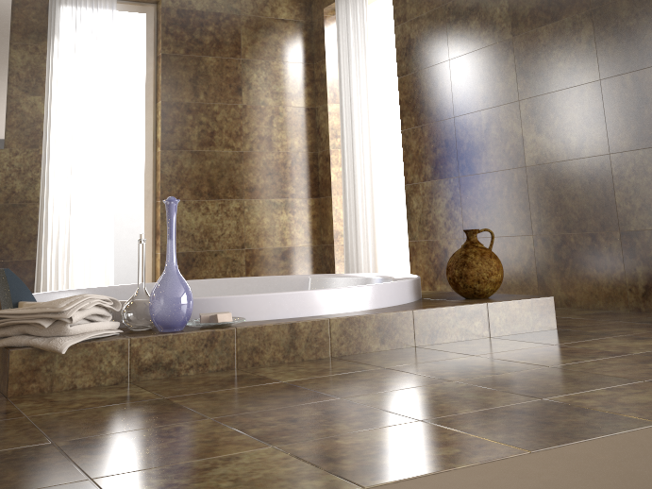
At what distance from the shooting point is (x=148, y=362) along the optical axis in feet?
8.46

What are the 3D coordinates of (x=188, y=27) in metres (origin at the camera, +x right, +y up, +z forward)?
(-1.04, 1.60, 5.97)

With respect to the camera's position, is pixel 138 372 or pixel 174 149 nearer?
pixel 138 372

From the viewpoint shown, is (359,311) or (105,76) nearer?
(359,311)

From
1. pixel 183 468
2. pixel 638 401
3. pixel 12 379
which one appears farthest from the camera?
pixel 12 379

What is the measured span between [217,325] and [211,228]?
3.43 metres

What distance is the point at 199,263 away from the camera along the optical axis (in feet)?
19.7

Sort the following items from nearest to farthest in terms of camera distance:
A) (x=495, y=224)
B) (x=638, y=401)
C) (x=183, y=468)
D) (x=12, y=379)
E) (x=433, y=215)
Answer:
(x=183, y=468)
(x=638, y=401)
(x=12, y=379)
(x=495, y=224)
(x=433, y=215)

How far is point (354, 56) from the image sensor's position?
5.84m

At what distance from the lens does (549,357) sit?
2.61 m

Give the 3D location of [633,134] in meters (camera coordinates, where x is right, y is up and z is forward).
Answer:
(1.41, 0.49, 3.72)

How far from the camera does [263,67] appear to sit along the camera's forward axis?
6.27 meters

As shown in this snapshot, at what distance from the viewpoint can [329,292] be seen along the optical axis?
119 inches

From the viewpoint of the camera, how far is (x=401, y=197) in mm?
6319

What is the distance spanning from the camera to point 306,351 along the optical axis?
2.82 meters

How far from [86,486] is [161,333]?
117cm

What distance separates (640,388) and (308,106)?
4.70 metres

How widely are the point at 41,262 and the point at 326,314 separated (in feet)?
10.1

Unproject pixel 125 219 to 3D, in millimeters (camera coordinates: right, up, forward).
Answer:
(-2003, 260, 8353)

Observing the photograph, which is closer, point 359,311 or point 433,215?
point 359,311

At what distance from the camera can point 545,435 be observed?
1.64 meters

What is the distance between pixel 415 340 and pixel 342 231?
3344 mm

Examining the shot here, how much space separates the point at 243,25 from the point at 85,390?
14.0ft
